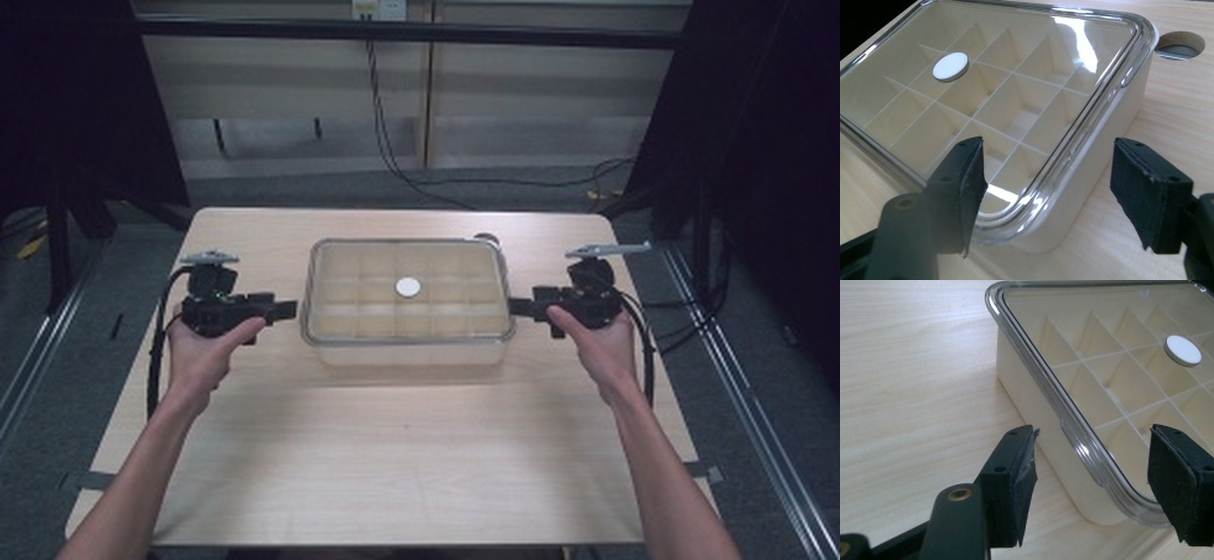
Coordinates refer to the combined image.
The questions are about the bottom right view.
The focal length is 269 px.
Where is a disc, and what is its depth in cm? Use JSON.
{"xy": [1183, 349], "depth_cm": 23.5}
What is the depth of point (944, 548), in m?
0.051
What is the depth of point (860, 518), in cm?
16.2
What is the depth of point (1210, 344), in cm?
33.2
